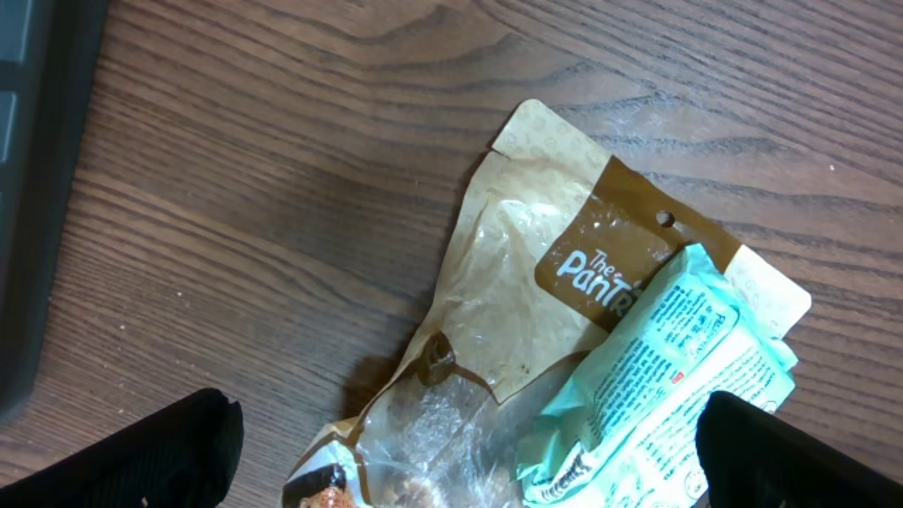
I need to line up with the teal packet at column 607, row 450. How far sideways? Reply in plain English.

Close to 59 millimeters to the right.

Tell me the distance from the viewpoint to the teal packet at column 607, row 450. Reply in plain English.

That's 172 millimeters.

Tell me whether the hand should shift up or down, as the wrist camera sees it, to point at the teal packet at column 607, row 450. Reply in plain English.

Down, toward the teal packet at column 607, row 450.

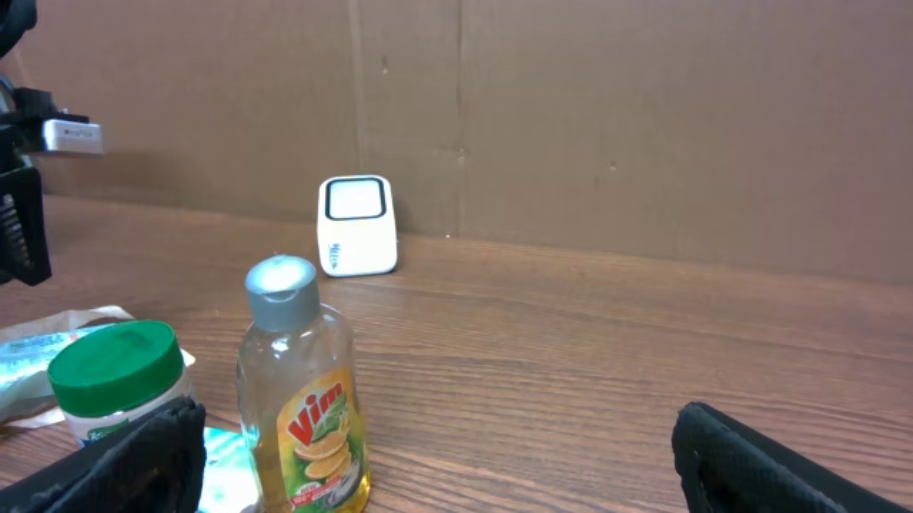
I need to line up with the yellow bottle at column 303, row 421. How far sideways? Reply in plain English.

Close to 74 millimeters to the left.

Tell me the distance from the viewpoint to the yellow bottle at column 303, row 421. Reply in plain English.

That's 227 millimeters.

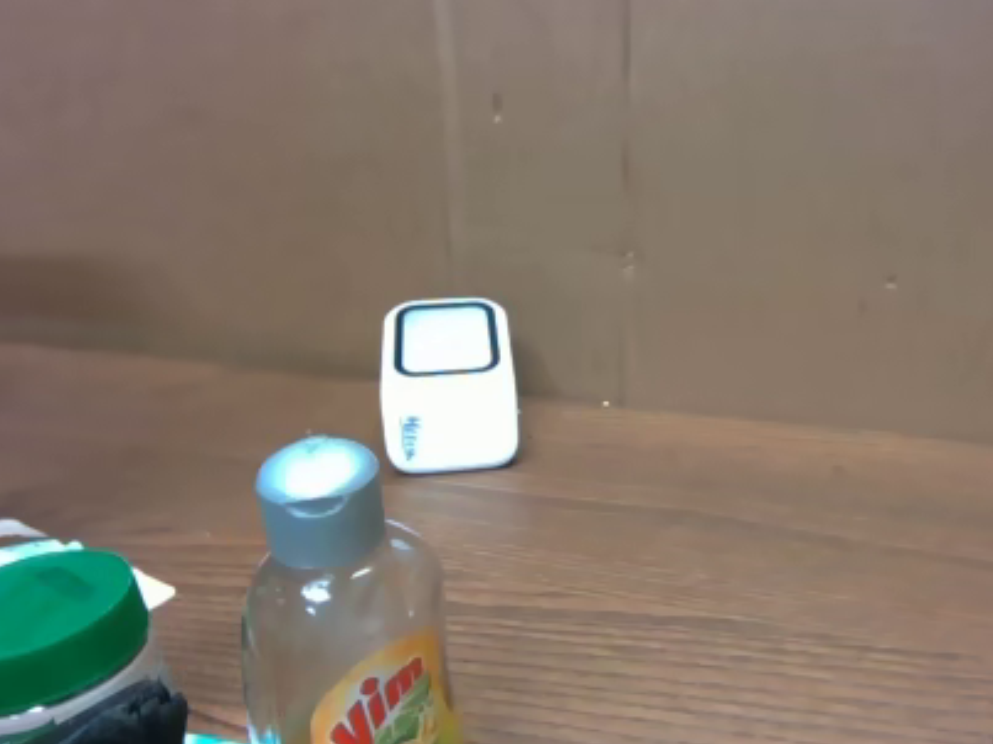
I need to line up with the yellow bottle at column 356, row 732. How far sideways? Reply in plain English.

Close to 74 millimeters to the left.

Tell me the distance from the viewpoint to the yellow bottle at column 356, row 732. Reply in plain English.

That's 228 millimeters.

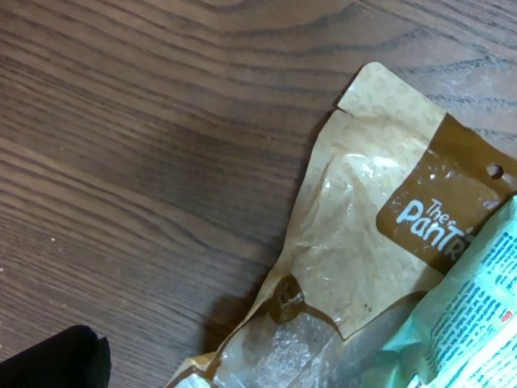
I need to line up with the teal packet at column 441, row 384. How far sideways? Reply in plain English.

Close to 59 millimeters to the right.

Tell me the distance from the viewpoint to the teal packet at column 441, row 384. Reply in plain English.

That's 171 millimeters.

